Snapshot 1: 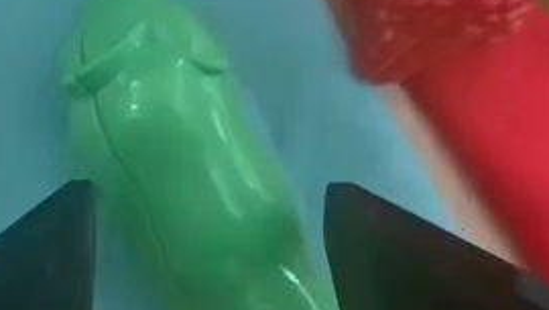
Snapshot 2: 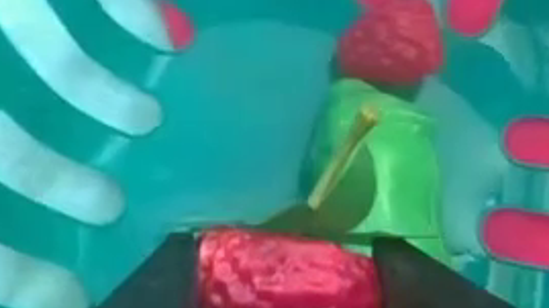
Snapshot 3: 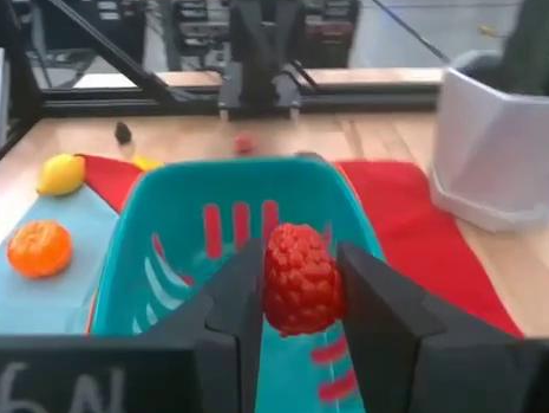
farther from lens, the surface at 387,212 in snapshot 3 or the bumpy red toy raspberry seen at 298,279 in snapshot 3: the surface at 387,212 in snapshot 3
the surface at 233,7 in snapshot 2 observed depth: 18.6 cm
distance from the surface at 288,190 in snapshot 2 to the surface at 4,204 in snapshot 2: 7.1 cm
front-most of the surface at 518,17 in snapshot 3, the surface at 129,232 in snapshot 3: the surface at 129,232 in snapshot 3
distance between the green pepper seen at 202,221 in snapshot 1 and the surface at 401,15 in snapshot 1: 5.6 cm
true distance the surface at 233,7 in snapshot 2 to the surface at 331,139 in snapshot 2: 5.5 cm
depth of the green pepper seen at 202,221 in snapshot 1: 11.3 cm
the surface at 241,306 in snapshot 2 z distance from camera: 9.6 cm
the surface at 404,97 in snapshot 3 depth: 61.1 cm
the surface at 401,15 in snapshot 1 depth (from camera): 13.3 cm
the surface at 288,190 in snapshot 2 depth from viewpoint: 17.4 cm
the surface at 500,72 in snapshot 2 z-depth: 18.6 cm
